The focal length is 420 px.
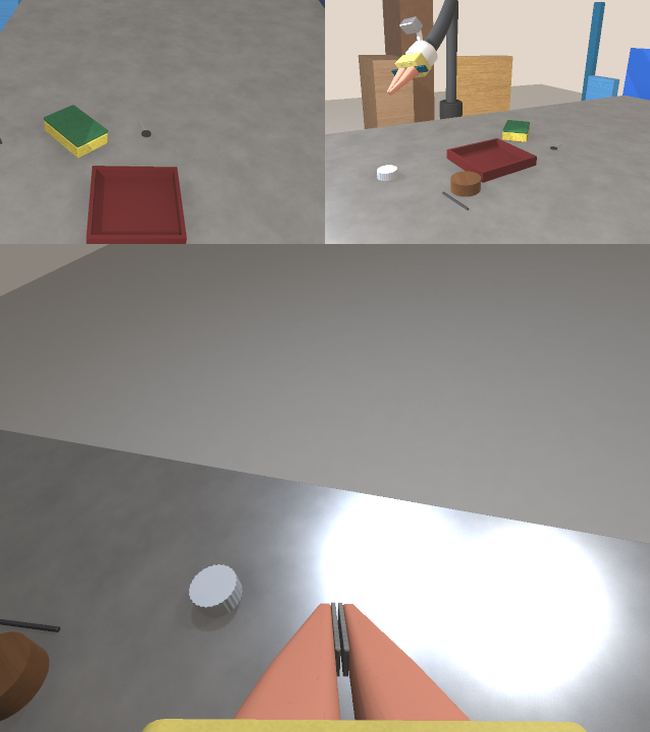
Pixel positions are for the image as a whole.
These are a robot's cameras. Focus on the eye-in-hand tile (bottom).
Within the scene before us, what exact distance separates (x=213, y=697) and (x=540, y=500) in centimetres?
129.2

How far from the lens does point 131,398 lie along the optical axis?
2214mm

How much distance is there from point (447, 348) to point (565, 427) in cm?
76.1

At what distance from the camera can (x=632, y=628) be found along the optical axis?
0.272 m

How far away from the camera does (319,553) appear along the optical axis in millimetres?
352

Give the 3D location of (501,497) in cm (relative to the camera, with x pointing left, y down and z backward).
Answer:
(-57.4, 2.8, -135.8)

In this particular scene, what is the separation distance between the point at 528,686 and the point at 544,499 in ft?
3.975

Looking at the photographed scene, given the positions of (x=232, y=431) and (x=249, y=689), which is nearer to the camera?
(x=249, y=689)

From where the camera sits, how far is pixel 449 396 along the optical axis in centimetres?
179.4

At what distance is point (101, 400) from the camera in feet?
7.382

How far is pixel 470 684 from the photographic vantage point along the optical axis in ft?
0.863

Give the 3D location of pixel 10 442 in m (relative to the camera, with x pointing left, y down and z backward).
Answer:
(0.422, -0.061, -0.560)

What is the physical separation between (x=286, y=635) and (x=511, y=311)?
8.040ft

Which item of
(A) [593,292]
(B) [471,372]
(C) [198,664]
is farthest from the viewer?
(A) [593,292]

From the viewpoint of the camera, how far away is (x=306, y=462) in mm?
1623

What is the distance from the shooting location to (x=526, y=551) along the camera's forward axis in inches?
12.74
